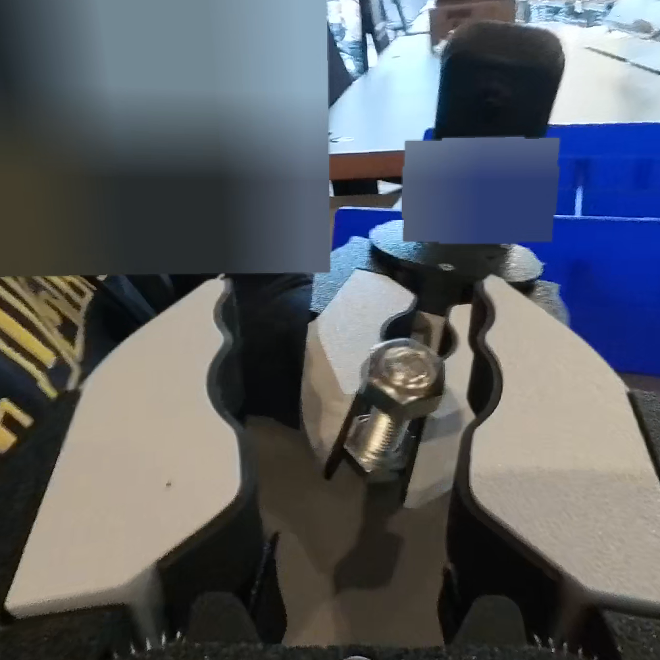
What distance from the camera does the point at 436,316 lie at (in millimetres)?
214

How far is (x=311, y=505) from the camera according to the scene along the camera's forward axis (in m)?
0.26

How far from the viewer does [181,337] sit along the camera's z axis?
104 millimetres

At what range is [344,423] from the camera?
5.42 inches

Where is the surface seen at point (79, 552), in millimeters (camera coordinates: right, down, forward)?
(-30, 27, 66)

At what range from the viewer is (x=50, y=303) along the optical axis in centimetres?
20.7

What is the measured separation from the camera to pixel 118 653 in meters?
0.06

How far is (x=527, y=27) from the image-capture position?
7.34 inches

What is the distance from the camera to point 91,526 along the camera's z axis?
6.9 cm

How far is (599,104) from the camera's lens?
765 mm

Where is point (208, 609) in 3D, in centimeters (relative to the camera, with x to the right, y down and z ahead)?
(-1.3, 3.0, 5.9)
